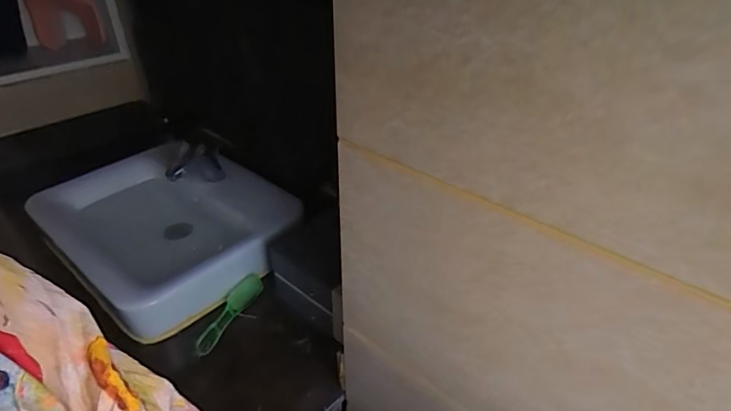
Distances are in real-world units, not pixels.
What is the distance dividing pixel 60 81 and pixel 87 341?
160.7 cm

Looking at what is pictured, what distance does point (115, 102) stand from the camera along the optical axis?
1543mm

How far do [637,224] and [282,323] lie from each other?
2.375 feet

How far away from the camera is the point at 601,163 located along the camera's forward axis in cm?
33.4

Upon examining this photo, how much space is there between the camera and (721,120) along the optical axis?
27.0cm

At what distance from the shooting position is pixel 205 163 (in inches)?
44.84

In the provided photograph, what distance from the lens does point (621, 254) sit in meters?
0.349

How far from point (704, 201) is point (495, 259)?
0.572 feet

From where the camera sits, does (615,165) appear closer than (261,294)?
Yes

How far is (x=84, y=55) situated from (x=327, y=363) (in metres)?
1.404

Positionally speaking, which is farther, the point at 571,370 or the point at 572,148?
the point at 571,370

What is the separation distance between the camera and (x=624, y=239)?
34.2 centimetres

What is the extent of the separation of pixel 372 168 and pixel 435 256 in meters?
0.115

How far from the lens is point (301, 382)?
2.645 ft

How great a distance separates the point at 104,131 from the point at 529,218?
1.526 meters

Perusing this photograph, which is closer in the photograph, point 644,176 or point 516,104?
point 644,176

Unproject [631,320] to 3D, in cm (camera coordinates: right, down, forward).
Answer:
(21.1, 9.1, 36.7)

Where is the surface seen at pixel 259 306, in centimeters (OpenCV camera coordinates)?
(-21.8, 20.8, 95.4)

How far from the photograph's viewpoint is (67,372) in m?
0.211

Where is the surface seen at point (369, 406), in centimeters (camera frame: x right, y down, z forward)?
(0.6, 33.2, 76.7)

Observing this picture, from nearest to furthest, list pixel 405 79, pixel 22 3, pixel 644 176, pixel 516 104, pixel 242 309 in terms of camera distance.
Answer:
pixel 644 176, pixel 516 104, pixel 405 79, pixel 242 309, pixel 22 3

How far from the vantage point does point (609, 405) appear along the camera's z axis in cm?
41.7

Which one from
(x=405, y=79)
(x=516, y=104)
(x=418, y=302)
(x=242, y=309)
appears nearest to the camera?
(x=516, y=104)
